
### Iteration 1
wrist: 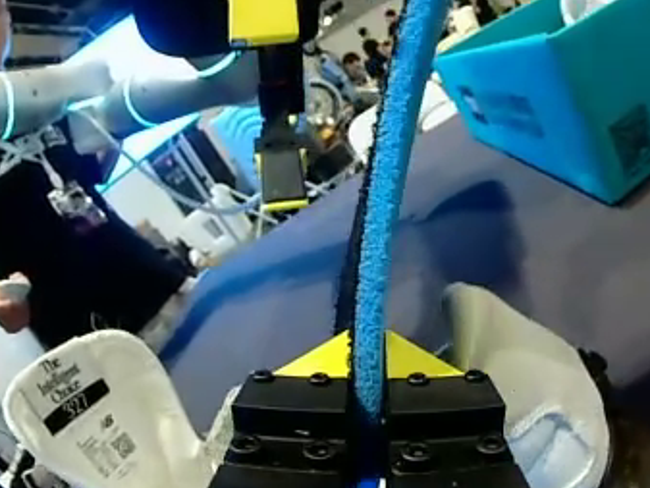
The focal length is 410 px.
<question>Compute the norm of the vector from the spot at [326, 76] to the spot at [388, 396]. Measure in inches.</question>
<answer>138.1</answer>

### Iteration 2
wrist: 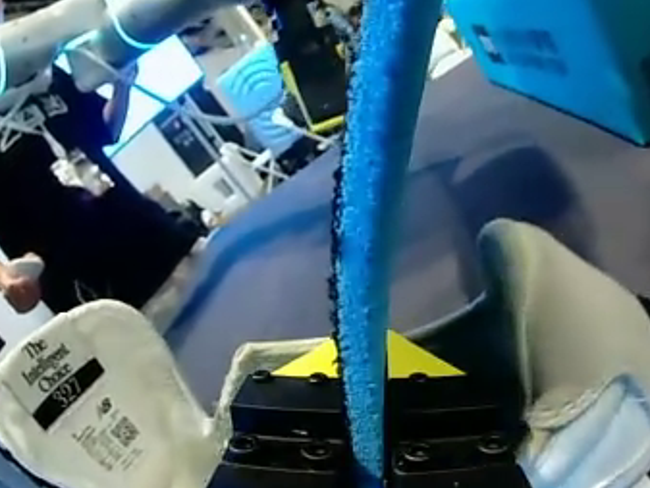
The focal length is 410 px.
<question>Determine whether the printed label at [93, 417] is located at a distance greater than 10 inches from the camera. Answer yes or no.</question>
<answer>No.</answer>
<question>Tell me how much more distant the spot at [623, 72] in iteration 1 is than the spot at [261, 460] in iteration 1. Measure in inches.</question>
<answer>5.5</answer>
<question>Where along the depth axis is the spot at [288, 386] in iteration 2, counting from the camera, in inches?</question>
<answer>3.6</answer>
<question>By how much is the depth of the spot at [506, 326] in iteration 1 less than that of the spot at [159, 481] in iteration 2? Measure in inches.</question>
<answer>1.3</answer>
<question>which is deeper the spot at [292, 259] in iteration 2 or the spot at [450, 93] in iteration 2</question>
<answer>spot at [450, 93] in iteration 2</answer>
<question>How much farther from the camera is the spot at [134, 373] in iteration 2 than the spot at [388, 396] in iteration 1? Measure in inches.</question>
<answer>2.1</answer>
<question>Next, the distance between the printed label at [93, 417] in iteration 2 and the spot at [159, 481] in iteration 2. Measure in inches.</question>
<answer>1.6</answer>
